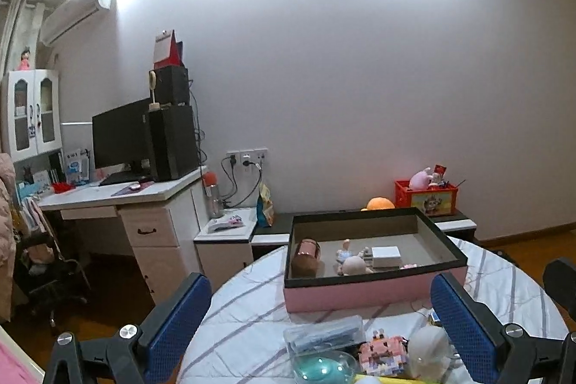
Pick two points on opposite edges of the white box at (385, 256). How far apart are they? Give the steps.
True span ~ 5.1 cm
Edge pixels: (372, 257), (401, 255)
Span in pixels = sqrt((401 - 372)**2 + (257 - 255)**2) = 29 px
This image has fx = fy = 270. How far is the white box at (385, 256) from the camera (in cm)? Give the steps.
Distance = focal length * true span / span in pixels = 270 * 5.1 / 29 = 47.5 cm
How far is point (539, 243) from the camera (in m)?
1.612
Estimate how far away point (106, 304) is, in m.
1.228
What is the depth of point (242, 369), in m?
0.255
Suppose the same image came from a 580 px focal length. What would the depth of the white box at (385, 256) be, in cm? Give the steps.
Distance = focal length * true span / span in pixels = 580 * 5.1 / 29 = 102.0 cm
